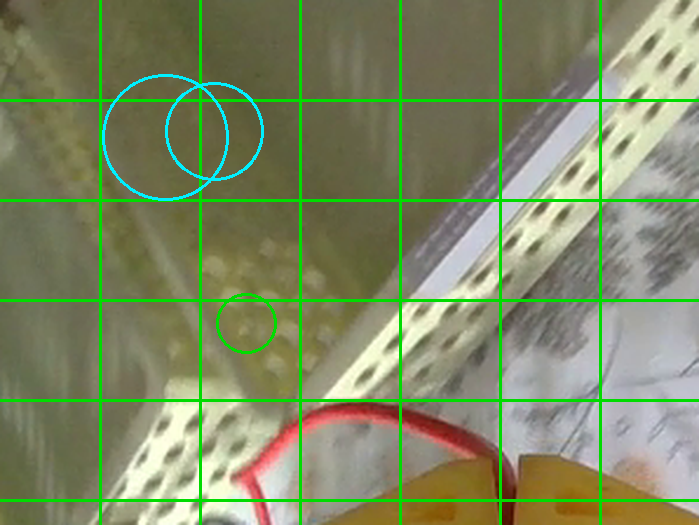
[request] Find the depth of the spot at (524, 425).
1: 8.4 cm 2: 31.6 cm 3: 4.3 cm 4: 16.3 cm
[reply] 2
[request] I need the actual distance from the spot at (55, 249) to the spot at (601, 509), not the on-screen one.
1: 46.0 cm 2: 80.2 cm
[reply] 1
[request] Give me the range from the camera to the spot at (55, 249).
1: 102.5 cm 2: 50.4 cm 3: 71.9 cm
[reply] 2
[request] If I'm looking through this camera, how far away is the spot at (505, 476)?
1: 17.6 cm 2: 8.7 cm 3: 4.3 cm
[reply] 2
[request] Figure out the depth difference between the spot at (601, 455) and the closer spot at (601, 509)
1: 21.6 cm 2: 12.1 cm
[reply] 1
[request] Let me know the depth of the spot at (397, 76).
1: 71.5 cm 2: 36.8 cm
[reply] 2
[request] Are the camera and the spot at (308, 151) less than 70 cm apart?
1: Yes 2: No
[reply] 1
